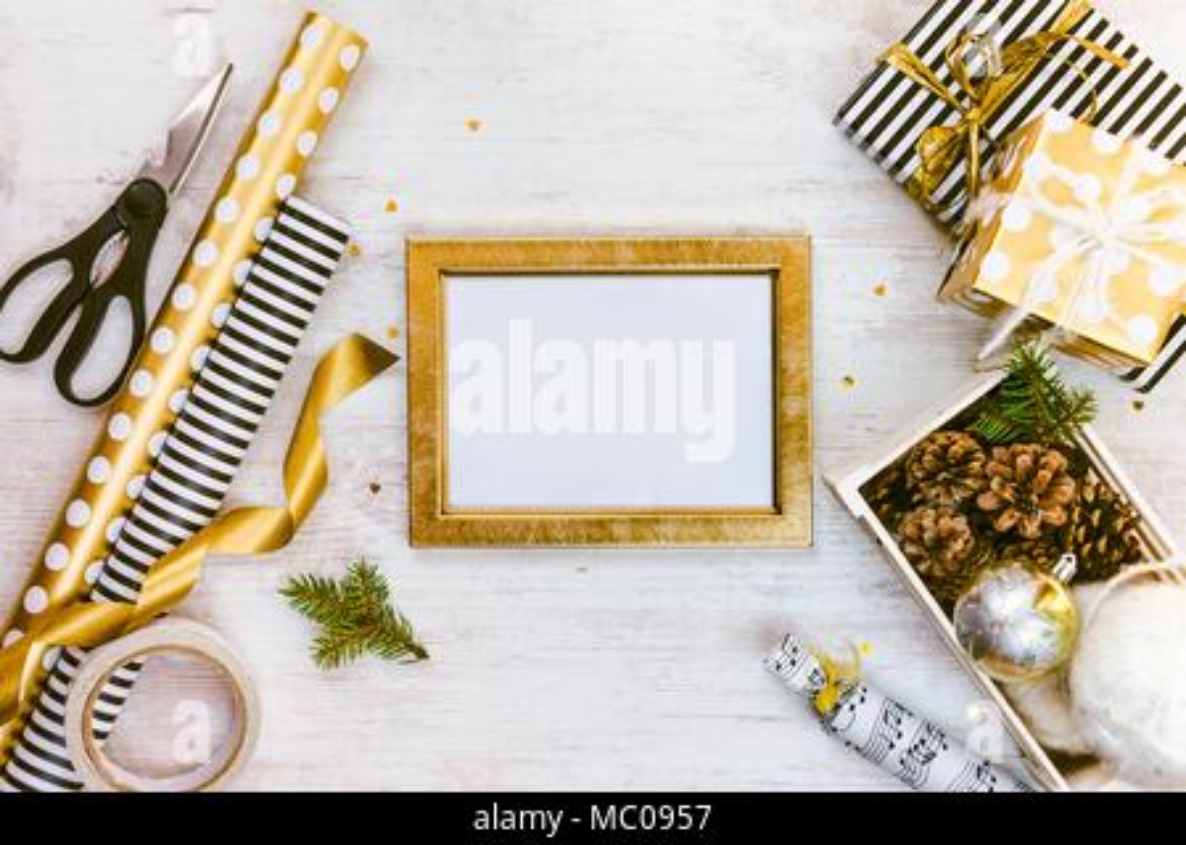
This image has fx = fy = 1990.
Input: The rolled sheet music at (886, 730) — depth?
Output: 896 mm
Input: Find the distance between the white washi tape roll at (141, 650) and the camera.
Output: 884 mm
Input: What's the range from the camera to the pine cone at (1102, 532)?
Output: 871 mm
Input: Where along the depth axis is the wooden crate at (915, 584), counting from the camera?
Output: 875 mm
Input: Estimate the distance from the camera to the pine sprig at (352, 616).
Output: 908 mm
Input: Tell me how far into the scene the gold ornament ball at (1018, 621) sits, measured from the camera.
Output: 839 mm
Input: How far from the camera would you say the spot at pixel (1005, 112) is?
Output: 902 mm
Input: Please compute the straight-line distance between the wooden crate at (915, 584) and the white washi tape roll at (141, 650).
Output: 344 mm
